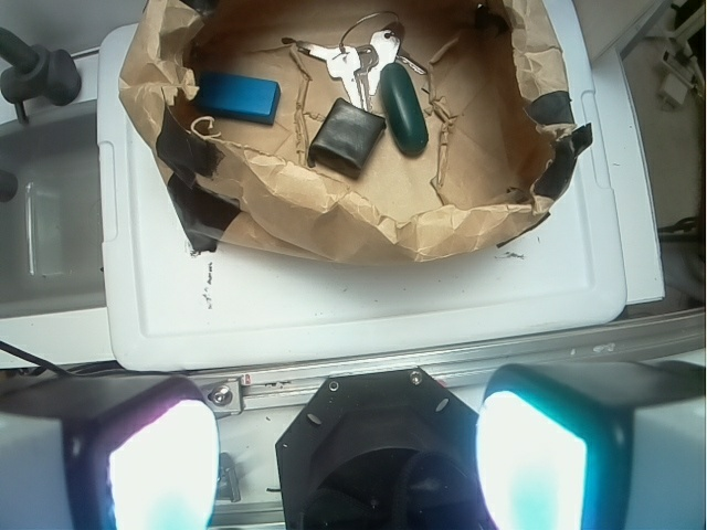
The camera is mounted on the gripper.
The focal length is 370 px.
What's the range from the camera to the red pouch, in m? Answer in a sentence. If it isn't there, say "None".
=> None
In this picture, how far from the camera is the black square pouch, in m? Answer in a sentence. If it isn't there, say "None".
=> The depth is 0.272 m.
